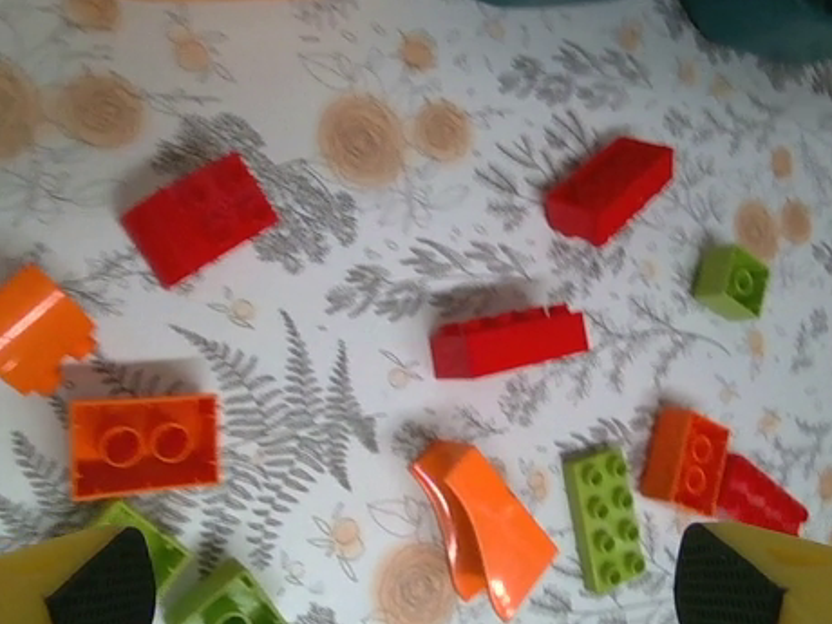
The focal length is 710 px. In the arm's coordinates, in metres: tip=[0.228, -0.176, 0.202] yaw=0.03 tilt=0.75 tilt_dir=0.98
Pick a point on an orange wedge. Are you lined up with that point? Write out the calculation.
Orange wedge: pixel (485, 525)
Spot straight below the gripper: (178, 463)
Gap right in the image ≈ 0.118 m
Gap up in the image ≈ -0.031 m
Image right, in the arm's axes = (cos(yaw), sin(yaw)) = (cos(0.03), sin(0.03)) = (1.000, 0.030)
Image up, in the arm's axes = (-sin(yaw), cos(yaw)) = (-0.030, 1.000)
Move = gap right × image right + gap up × image up = 0.118 × (1.000, 0.030) + (-0.031) × (-0.030, 1.000) = (0.119, -0.027) m
Target = tip + move = (0.228, -0.176) + (0.119, -0.027) = (0.347, -0.203) m
Length of the move = √(0.119² + (-0.027)²) = 0.122 m
Lined up (within 0.02 m)? 0.122 ≥ 0.02, so no
